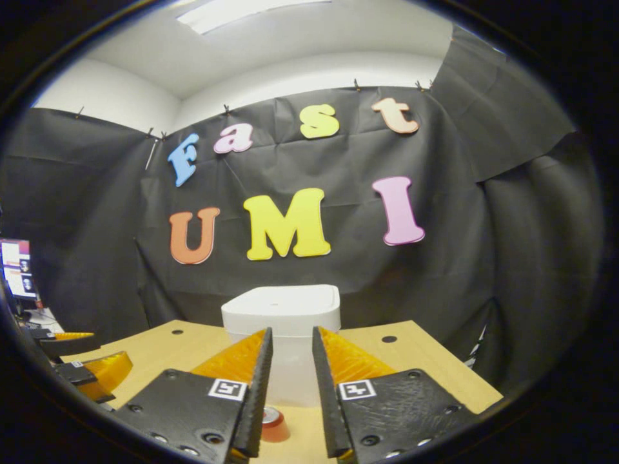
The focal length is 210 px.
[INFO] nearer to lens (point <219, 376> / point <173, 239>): Point <219, 376>
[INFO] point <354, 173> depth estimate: 32.4 inches
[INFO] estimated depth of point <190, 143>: 38.6 inches
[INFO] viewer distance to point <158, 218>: 35.8 inches
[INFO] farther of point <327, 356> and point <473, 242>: Point <473, 242>
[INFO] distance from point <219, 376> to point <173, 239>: 41.7 inches
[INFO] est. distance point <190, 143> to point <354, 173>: 38.0 inches
